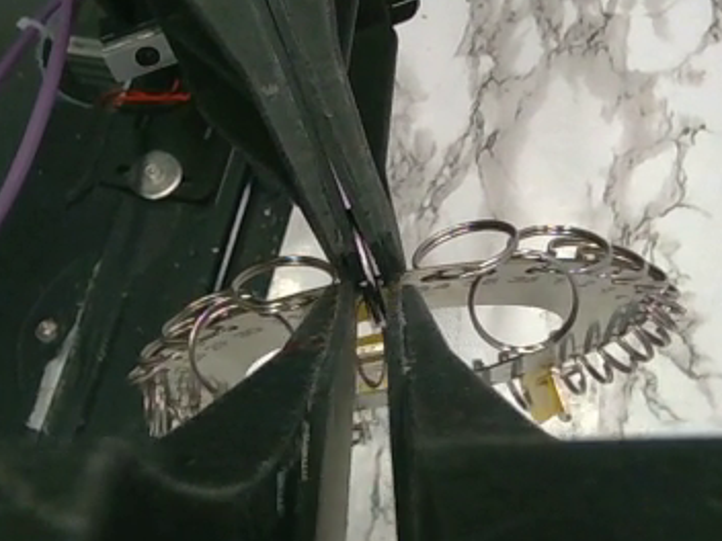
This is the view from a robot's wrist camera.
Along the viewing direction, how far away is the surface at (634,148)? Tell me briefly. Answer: Around 44.8 centimetres.
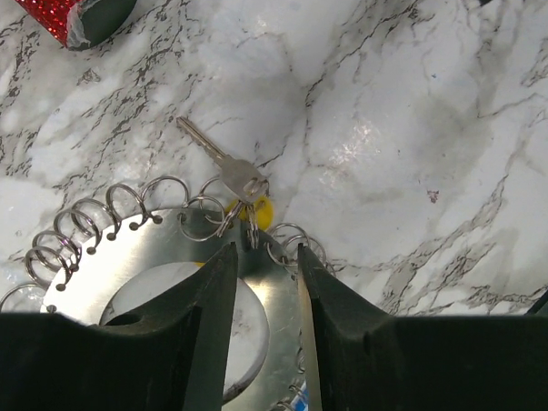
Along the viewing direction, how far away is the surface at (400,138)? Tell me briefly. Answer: Around 19.0 centimetres.
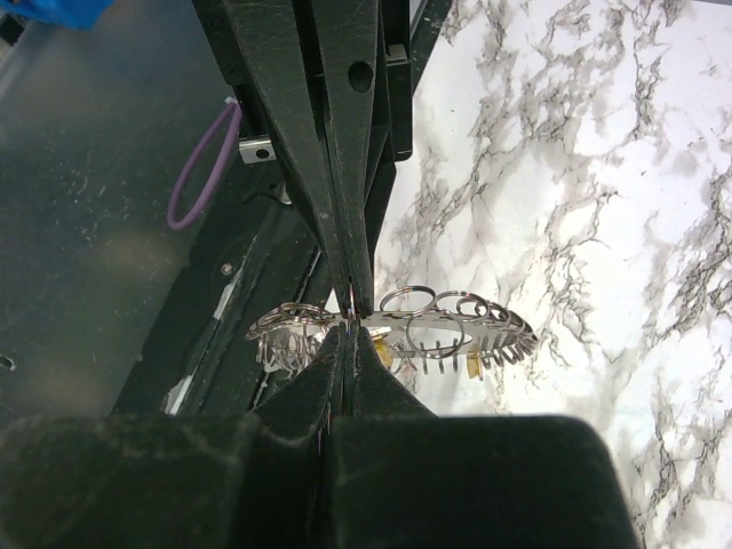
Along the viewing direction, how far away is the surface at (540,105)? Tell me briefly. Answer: Around 45.7 centimetres.
